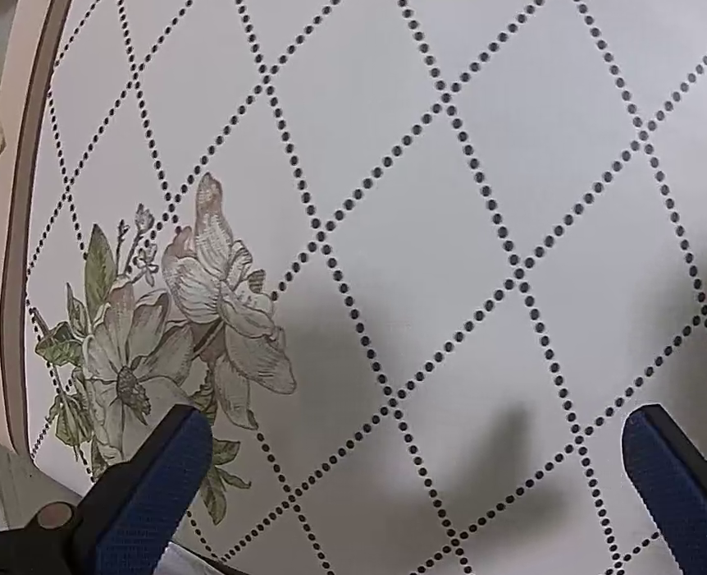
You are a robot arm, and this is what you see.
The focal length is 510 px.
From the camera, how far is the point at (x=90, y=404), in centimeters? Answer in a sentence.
Along the camera's viewing axis, the point at (x=90, y=404) is 21.9 cm out.
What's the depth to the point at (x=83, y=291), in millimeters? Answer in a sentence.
The camera is separated from the point at (x=83, y=291) by 211 mm.
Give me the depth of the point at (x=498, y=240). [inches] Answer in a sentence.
The point at (x=498, y=240) lies at roughly 6.1 in from the camera.
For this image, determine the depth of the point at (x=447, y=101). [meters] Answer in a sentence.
From the lens, the point at (x=447, y=101) is about 0.155 m away.
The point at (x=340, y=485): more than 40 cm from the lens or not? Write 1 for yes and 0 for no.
0
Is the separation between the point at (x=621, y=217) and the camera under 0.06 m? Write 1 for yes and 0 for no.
0
